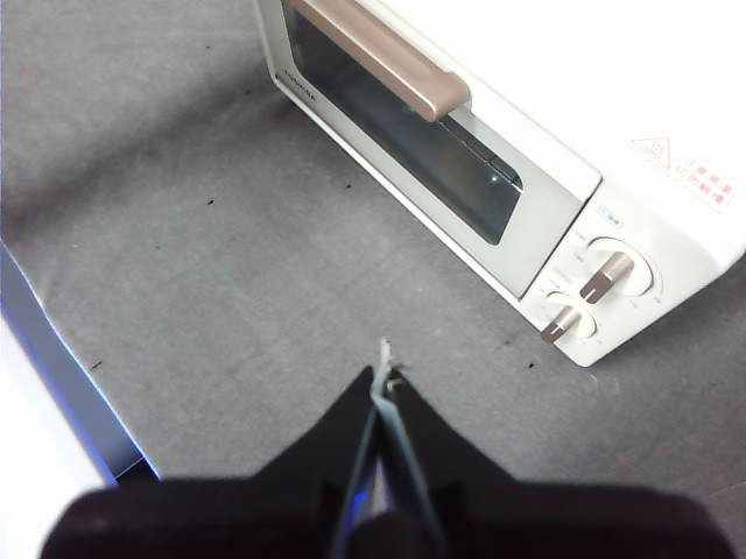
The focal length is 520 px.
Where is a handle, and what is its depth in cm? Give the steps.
Location: (434, 92)
Opposite edges: (364, 66), (392, 31)
Size in pixels = sqrt((392 - 364)^2 + (66 - 31)^2) = 45 px
True size: about 2.3 cm
Distance from the camera = focal length * true size / size in pixels = 520 * 2.3 / 45 = 26.6 cm
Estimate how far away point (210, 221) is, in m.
0.45
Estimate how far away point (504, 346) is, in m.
0.41
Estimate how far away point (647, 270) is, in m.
0.25
